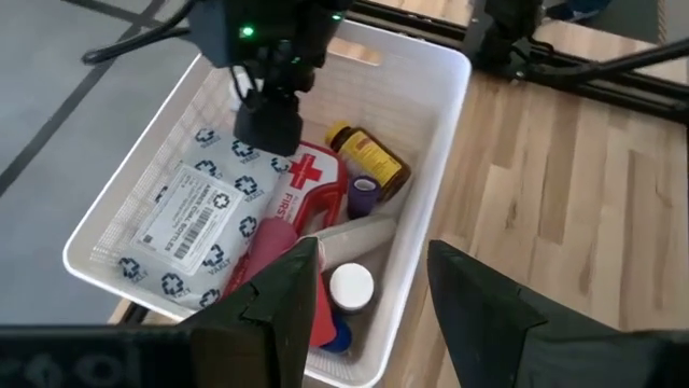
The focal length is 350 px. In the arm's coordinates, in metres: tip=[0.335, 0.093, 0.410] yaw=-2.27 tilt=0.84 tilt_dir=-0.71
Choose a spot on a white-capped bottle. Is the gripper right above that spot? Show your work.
White-capped bottle: at (352, 286)
Going straight down, the gripper lands at: (356, 351)
Gap right in the picture ≈ -0.005 m
Gap up in the picture ≈ 0.064 m
Picture right, in the arm's axes = (cos(yaw), sin(yaw)) = (cos(-2.27), sin(-2.27)) = (-0.644, -0.765)
Picture up, in the arm's axes = (-sin(yaw), cos(yaw)) = (0.765, -0.644)
Move = gap right × picture right + gap up × picture up = -0.005 × (-0.644, -0.765) + 0.064 × (0.765, -0.644) = (0.052, -0.037) m
Target = tip + move = (0.335, 0.093) + (0.052, -0.037) = (0.387, 0.056) m
Distance to move = √(0.052² + (-0.037)²) = 0.064 m
Lined up (within 0.02 m)? 0.064 ≥ 0.02, so no
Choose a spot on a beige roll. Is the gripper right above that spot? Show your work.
Beige roll: at (361, 229)
Going straight down, the gripper lands at: (356, 351)
Gap right in the picture ≈ 0.007 m
Gap up in the picture ≈ 0.143 m
Picture right, in the arm's axes = (cos(yaw), sin(yaw)) = (cos(-2.27), sin(-2.27)) = (-0.644, -0.765)
Picture up, in the arm's axes = (-sin(yaw), cos(yaw)) = (0.765, -0.644)
Move = gap right × picture right + gap up × picture up = 0.007 × (-0.644, -0.765) + 0.143 × (0.765, -0.644) = (0.105, -0.097) m
Target = tip + move = (0.335, 0.093) + (0.105, -0.097) = (0.440, -0.004) m
Distance to move = √(0.105² + (-0.097)²) = 0.143 m
Lined up (within 0.02 m)? 0.143 ≥ 0.02, so no
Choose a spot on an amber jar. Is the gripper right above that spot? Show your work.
Amber jar: at (370, 156)
Going straight down, the gripper lands at: (356, 351)
Gap right in the picture ≈ 0.024 m
Gap up in the picture ≈ 0.256 m
Picture right, in the arm's axes = (cos(yaw), sin(yaw)) = (cos(-2.27), sin(-2.27)) = (-0.644, -0.765)
Picture up, in the arm's axes = (-sin(yaw), cos(yaw)) = (0.765, -0.644)
Move = gap right × picture right + gap up × picture up = 0.024 × (-0.644, -0.765) + 0.256 × (0.765, -0.644) = (0.180, -0.183) m
Target = tip + move = (0.335, 0.093) + (0.180, -0.183) = (0.515, -0.090) m
Distance to move = √(0.180² + (-0.183)²) = 0.257 m
Lined up (within 0.02 m)? 0.257 ≥ 0.02, so no
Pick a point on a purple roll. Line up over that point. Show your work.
Purple roll: at (364, 194)
Going straight down, the gripper lands at: (356, 351)
Gap right in the picture ≈ 0.013 m
Gap up in the picture ≈ 0.188 m
Picture right, in the arm's axes = (cos(yaw), sin(yaw)) = (cos(-2.27), sin(-2.27)) = (-0.644, -0.765)
Picture up, in the arm's axes = (-sin(yaw), cos(yaw)) = (0.765, -0.644)
Move = gap right × picture right + gap up × picture up = 0.013 × (-0.644, -0.765) + 0.188 × (0.765, -0.644) = (0.135, -0.131) m
Target = tip + move = (0.335, 0.093) + (0.135, -0.131) = (0.470, -0.038) m
Distance to move = √(0.135² + (-0.131)²) = 0.188 m
Lined up to begin with (within 0.02 m)? 0.188 ≥ 0.02, so no
